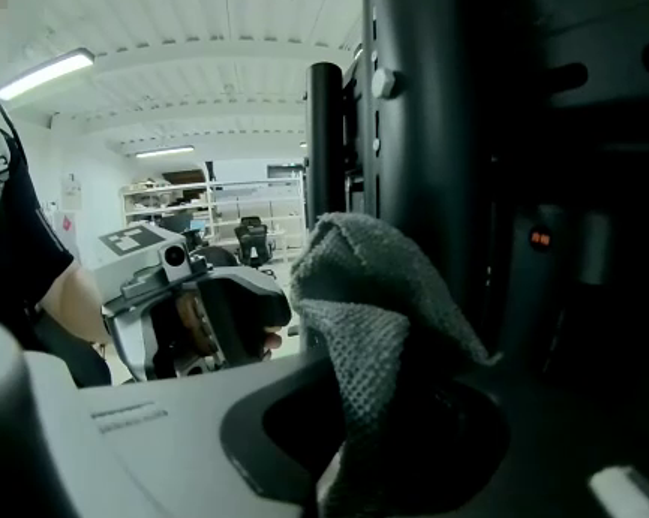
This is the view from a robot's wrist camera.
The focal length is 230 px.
Input: distance camera the grey cloth seen at (364, 310)
No need to be exact.
Output: Measured from the camera, the grey cloth seen at (364, 310) is 85 mm away.
Input: Let me know how far beyond pixel (357, 312) pixel (206, 86) sits along the viewing direction. No need to be exact.
Output: The extra depth of pixel (206, 86) over pixel (357, 312) is 2316 mm.
Input: Range to pixel (270, 333)? No need to be exact.
Output: The z-distance from the camera to pixel (270, 333) is 212 mm.
Input: How far away from the viewer does pixel (325, 210) sit? No need to be exact.
Output: The range from the camera to pixel (325, 210) is 282 mm.
Input: the camera and pixel (288, 378) less than 200 mm apart? Answer yes or no.
Output: yes
Input: Please give distance of pixel (361, 256) from pixel (206, 86). No need to be exact.
Output: The vector from pixel (361, 256) to pixel (206, 86) has a length of 3582 mm.
